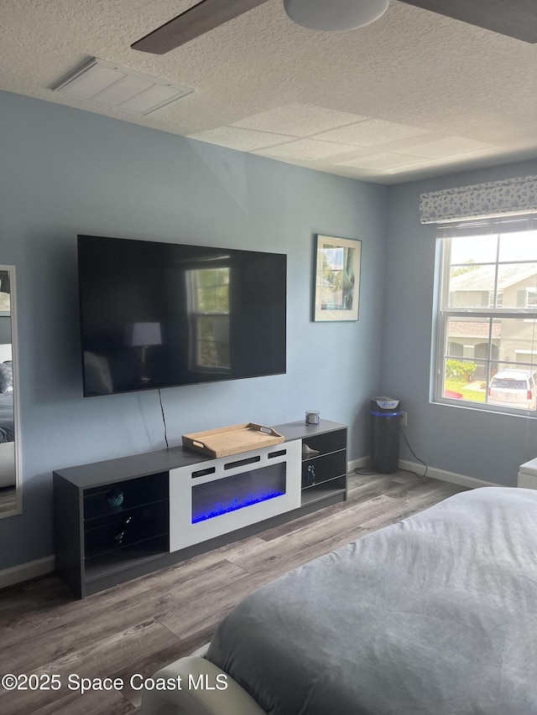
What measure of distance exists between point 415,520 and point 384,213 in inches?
127

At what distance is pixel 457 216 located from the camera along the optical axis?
415cm

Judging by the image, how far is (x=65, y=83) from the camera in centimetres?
243

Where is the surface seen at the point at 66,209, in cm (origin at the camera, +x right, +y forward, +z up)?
(-106, 284, 78)

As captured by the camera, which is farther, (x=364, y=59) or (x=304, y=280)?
(x=304, y=280)

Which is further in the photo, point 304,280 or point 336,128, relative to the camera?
point 304,280

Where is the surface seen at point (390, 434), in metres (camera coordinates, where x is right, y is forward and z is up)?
(1.02, 4.53, -0.65)

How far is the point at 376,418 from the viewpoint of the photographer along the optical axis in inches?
179

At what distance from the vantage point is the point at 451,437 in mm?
4391

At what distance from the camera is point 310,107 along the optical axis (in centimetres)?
274

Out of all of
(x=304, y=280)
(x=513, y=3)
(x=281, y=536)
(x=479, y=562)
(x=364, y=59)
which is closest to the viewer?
(x=513, y=3)

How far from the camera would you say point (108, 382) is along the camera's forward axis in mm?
2852

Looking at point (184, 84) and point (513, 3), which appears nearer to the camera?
point (513, 3)

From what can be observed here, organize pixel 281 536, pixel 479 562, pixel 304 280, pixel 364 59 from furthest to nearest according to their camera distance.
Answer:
pixel 304 280
pixel 281 536
pixel 364 59
pixel 479 562

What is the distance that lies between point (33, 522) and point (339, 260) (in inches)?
113

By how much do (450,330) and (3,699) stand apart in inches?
149

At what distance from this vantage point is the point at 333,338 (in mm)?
4398

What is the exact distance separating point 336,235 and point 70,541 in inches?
115

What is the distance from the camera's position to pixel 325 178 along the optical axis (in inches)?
165

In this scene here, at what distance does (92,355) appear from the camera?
9.13ft

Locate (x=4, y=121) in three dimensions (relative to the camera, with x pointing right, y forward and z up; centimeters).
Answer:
(-127, 260, 114)

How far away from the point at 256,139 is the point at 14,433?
85.8 inches

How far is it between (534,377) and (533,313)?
0.47m
